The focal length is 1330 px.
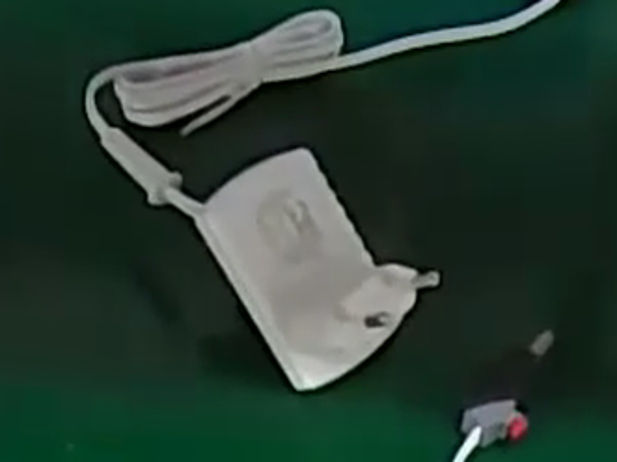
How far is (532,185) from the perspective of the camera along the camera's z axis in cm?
109.4

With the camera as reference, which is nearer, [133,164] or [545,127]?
[133,164]

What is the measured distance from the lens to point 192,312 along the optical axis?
1.393ft

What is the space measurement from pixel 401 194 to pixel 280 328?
2.607 feet

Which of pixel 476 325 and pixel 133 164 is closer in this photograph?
pixel 133 164

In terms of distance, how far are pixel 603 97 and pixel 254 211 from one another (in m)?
0.75

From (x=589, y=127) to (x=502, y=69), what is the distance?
0.09 m

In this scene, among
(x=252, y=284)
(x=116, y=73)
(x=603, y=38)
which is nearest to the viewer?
(x=252, y=284)

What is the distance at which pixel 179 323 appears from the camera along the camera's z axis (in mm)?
425

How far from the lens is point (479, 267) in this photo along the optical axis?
43.58 inches

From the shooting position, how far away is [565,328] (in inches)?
41.99

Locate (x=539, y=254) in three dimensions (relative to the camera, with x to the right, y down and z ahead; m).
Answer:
(0.190, 0.019, 1.090)

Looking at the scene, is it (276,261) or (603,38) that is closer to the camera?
(276,261)

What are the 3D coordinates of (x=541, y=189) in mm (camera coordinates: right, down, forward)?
(192, -34, 1089)

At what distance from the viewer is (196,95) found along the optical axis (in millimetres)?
431

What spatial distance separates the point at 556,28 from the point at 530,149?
0.329 feet

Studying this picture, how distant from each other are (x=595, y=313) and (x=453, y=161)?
0.18 m

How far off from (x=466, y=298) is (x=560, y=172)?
13.0 cm

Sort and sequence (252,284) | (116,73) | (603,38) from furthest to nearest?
1. (603,38)
2. (116,73)
3. (252,284)

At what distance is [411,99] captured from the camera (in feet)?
3.71

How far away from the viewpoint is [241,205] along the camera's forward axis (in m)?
0.36

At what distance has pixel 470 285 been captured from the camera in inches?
43.67

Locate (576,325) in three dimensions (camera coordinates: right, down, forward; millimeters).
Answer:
(217, 76, 1067)
